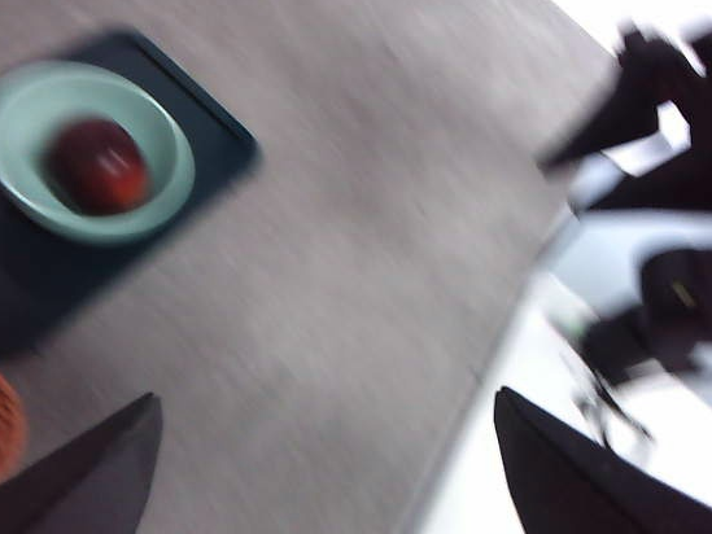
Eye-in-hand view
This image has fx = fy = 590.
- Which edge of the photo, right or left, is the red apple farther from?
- right
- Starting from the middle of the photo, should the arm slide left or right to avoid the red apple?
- right
